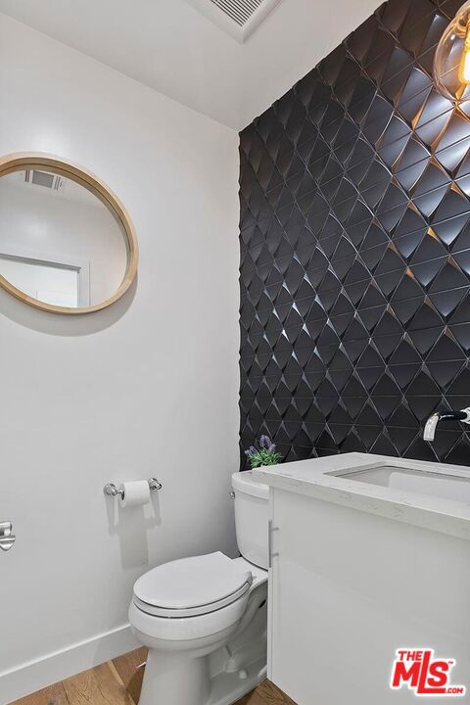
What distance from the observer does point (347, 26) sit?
158 centimetres

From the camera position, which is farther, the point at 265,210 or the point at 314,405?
the point at 265,210

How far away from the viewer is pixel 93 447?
162 centimetres

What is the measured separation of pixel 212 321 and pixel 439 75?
1.35 m

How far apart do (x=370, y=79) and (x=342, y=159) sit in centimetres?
29

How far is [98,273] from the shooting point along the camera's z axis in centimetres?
168

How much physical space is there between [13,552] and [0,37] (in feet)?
6.48

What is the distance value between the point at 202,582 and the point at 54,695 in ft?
2.21

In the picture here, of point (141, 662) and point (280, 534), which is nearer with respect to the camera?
point (280, 534)

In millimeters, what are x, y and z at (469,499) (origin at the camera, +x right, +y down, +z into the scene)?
(671, 422, 1100)

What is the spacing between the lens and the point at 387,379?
142 cm

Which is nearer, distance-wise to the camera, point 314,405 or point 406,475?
point 406,475

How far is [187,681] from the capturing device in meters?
1.27

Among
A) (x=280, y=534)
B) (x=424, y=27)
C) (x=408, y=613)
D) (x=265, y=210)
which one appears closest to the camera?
(x=408, y=613)

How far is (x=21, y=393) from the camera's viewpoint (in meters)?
1.47

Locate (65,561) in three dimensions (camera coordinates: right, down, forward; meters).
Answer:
(-0.67, 0.82, 1.51)

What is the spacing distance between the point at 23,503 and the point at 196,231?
4.81 ft

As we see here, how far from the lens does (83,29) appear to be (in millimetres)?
1597

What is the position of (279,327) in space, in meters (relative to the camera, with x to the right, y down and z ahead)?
(0.22, -0.12, 1.89)

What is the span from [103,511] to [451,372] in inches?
56.8

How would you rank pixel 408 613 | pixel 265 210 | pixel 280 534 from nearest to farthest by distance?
pixel 408 613 → pixel 280 534 → pixel 265 210

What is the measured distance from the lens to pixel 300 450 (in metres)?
1.76

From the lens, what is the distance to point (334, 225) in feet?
5.38
